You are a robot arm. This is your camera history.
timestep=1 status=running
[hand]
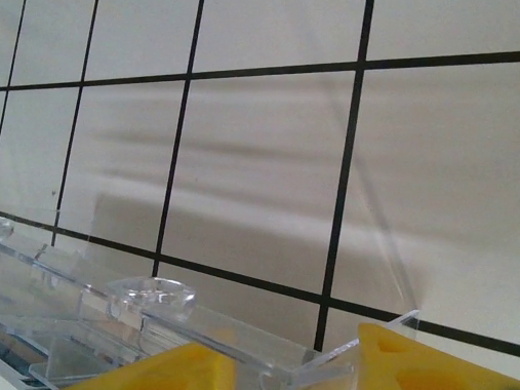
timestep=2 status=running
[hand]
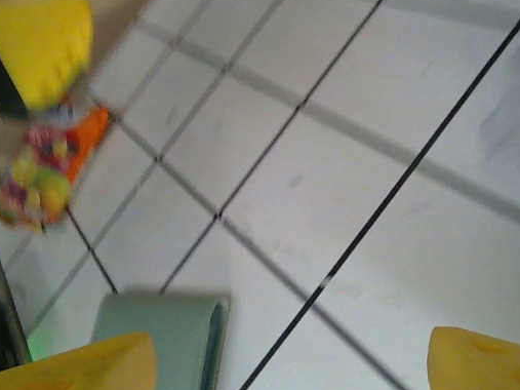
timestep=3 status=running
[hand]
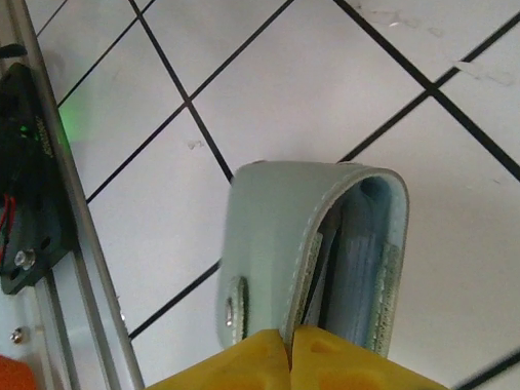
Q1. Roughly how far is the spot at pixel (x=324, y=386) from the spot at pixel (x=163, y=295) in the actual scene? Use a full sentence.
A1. The Euclidean distance from the spot at pixel (x=324, y=386) to the spot at pixel (x=163, y=295) measures 0.163 meters.

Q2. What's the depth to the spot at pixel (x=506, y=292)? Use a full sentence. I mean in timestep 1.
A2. The estimated depth of the spot at pixel (x=506, y=292) from the camera is 0.130 meters.

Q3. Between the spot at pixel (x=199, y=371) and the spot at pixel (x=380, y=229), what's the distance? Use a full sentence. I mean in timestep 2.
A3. Measured in 3D, the distance from the spot at pixel (x=199, y=371) to the spot at pixel (x=380, y=229) is 0.134 meters.

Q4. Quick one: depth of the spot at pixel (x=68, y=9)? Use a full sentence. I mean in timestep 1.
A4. Along the camera's viewing axis, the spot at pixel (x=68, y=9) is 0.303 meters out.

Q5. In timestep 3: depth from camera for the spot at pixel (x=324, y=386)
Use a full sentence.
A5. From the lens, the spot at pixel (x=324, y=386) is about 0.068 meters away.

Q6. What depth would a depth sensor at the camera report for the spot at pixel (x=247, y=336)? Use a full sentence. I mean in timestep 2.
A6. The distance between the lens and the spot at pixel (x=247, y=336) is 0.243 meters.

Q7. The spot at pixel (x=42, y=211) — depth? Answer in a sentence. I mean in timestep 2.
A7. The distance from the camera to the spot at pixel (x=42, y=211) comes out to 0.393 meters.

